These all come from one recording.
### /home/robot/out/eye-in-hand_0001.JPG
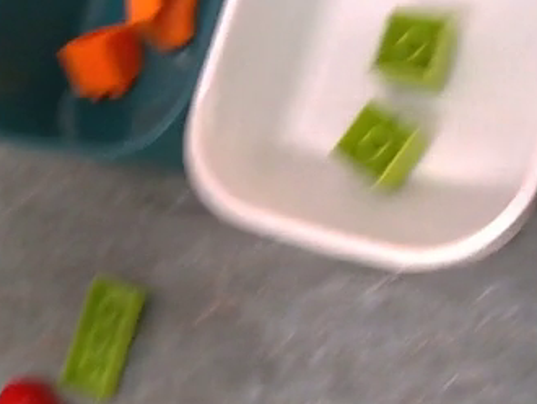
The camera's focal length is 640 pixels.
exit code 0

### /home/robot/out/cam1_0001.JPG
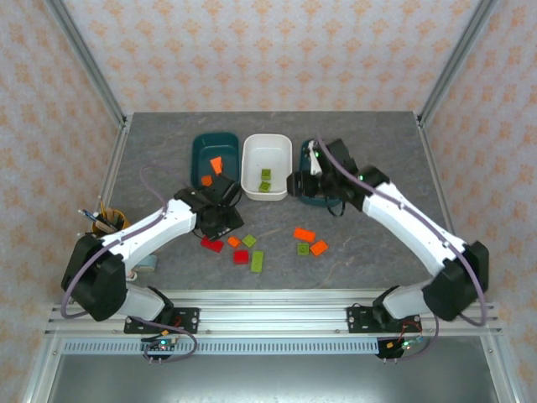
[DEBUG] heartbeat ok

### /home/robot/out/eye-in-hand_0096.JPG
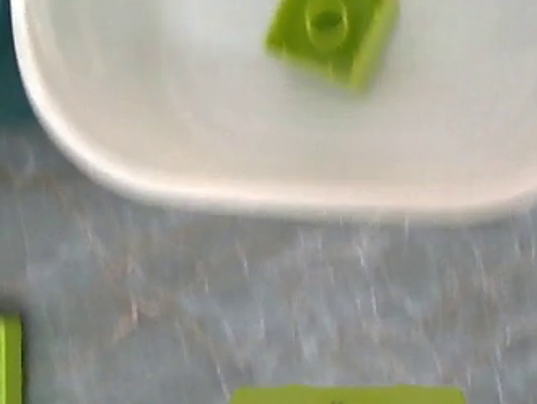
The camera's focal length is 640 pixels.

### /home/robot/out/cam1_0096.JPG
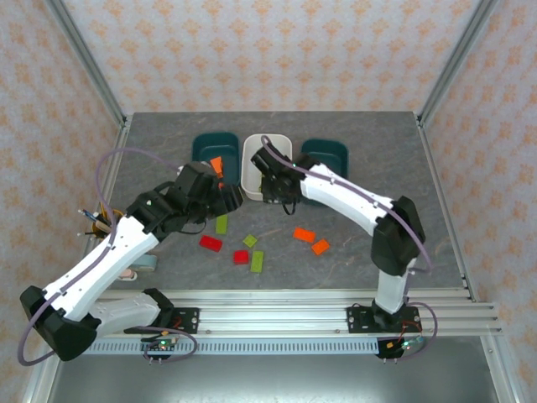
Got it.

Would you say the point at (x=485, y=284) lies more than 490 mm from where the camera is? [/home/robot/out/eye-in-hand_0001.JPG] No
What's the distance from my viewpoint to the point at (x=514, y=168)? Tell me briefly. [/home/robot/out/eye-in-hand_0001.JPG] The depth is 287 mm.
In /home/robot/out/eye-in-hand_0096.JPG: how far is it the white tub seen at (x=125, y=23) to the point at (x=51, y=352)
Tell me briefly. Best guess: 127 mm.
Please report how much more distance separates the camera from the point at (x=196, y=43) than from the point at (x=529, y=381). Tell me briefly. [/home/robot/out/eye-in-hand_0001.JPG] Just about 141 mm.
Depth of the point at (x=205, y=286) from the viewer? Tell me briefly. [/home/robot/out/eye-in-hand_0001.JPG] The camera is 357 mm from the point at (x=205, y=286).
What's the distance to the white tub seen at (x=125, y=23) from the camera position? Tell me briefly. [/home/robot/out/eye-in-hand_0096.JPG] The camera is 217 mm from the white tub seen at (x=125, y=23).
